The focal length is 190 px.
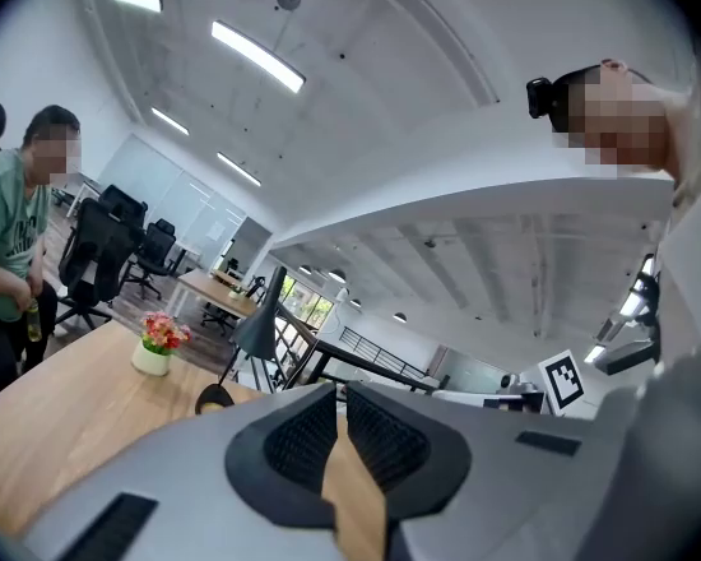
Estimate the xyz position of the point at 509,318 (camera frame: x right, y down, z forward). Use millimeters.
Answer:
(4101, 942, 4165)

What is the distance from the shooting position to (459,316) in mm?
5567

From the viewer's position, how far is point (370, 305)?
705.4cm

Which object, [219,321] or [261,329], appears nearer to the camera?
[261,329]

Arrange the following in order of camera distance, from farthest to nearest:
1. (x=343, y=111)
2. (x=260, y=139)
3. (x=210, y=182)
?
(x=210, y=182) → (x=260, y=139) → (x=343, y=111)

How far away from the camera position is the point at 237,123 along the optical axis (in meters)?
3.17

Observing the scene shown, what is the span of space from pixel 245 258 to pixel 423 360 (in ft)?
21.78

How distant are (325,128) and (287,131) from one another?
38.32 inches

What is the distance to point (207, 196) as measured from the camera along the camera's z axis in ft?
13.14

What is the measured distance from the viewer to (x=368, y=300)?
23.390 feet

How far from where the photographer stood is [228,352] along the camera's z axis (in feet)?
7.41

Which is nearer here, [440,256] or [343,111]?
[343,111]

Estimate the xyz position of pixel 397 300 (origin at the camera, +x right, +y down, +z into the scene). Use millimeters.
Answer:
(1661, 702, 6756)

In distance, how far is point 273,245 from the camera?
16.708ft

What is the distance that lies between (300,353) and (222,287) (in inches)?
62.86

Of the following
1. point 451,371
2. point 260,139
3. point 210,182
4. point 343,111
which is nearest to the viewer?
point 343,111

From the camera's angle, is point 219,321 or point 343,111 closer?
point 343,111

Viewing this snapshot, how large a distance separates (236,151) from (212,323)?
442.1cm

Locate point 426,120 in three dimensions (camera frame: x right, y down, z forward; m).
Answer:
(0.911, -1.884, 1.828)

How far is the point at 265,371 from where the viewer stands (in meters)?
1.62

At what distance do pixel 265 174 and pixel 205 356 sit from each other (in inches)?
187.66

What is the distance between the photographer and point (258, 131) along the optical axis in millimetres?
3291

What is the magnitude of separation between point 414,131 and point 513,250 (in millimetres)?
2301
